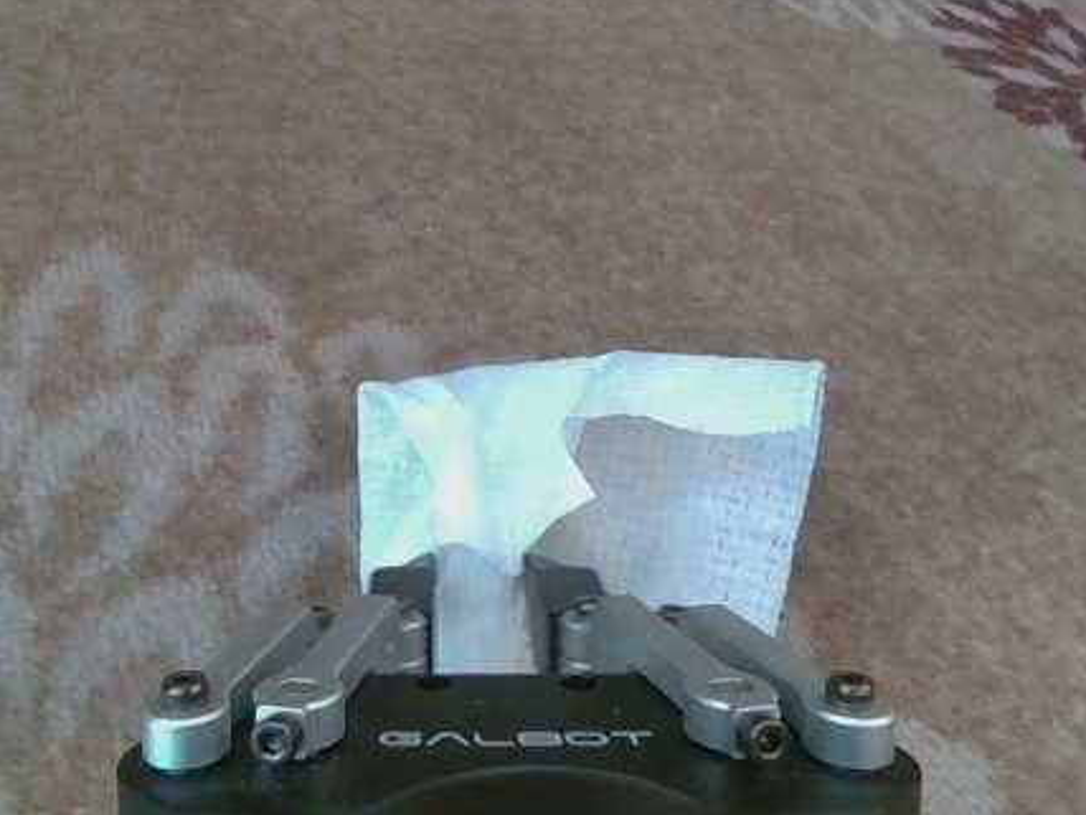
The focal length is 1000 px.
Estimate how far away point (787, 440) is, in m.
0.236
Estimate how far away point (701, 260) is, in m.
0.368
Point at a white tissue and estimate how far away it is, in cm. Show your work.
Location: (688, 503)
Edges: (361, 519), (802, 502)
Apparent size = sqrt((802 - 361)**2 + (519 - 502)**2) = 441 px
Actual size ~ 10.6 cm
Distance = focal length * actual size / apparent size = 1000 * 10.6 / 441 = 24.0 cm
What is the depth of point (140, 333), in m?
0.284
